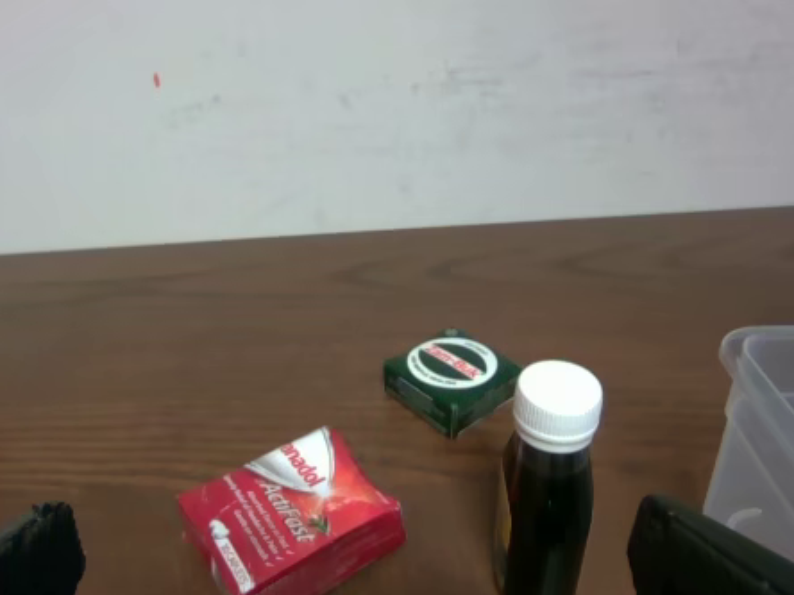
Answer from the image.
### Looking from the bottom of the picture upward, is the small dark bottle at pixel 544,502 seen later than the white ribbed cap at pixel 557,390?
no

### Scanning the photo from top to bottom, which of the white ribbed cap at pixel 557,390 or the small dark bottle at pixel 544,502 would you reach last?
the small dark bottle

### A card covers exactly one half of the image, left or right. Which half must it be if the small dark bottle at pixel 544,502 is showing?
left

### Which way should a virtual pan shift the view, left or right, so that the small dark bottle at pixel 544,502 drifts toward the edge?
left

### Which half of the photo should I crop off to keep the white ribbed cap at pixel 557,390, left or right?
left

